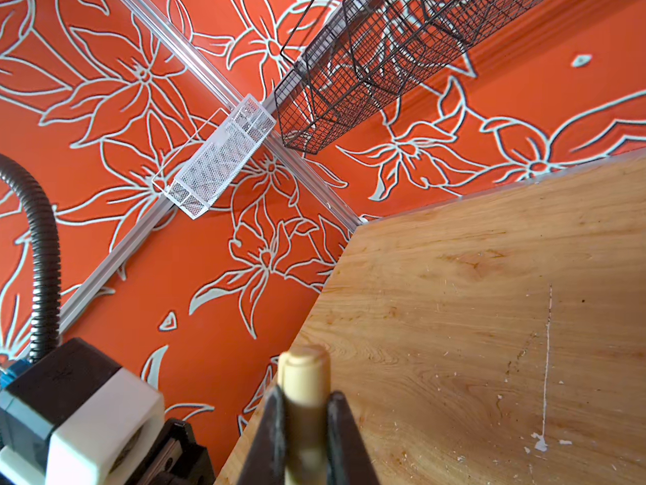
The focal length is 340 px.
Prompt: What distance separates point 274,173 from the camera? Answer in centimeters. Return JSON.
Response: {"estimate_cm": 90.8}

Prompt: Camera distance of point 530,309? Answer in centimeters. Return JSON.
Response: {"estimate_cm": 43.7}

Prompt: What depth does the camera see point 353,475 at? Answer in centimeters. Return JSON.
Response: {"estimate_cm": 6.9}

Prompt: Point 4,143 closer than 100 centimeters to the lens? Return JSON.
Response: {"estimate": true}

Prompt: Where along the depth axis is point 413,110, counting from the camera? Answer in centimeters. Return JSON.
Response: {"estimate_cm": 62.4}

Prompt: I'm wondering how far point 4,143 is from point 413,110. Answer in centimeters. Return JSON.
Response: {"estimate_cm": 77.9}

